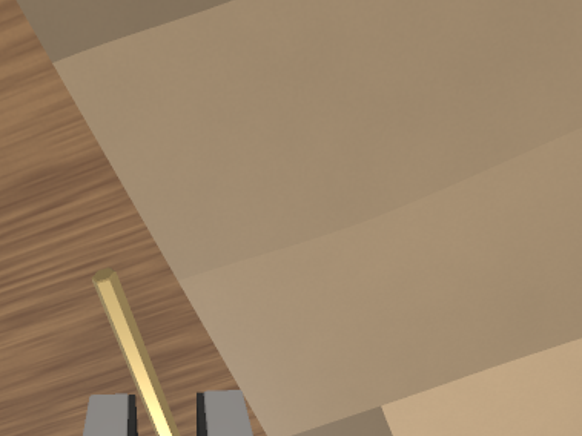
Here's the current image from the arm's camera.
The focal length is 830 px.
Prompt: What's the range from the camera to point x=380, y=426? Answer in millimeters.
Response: 209 millimeters

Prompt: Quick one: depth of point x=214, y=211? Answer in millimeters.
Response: 171 millimeters

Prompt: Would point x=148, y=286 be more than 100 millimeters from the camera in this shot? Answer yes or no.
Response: yes

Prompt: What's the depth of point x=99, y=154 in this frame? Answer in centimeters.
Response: 16.1 centimeters

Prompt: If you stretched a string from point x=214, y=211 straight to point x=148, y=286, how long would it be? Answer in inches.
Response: 0.9 inches

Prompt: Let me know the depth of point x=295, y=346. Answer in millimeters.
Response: 192 millimeters

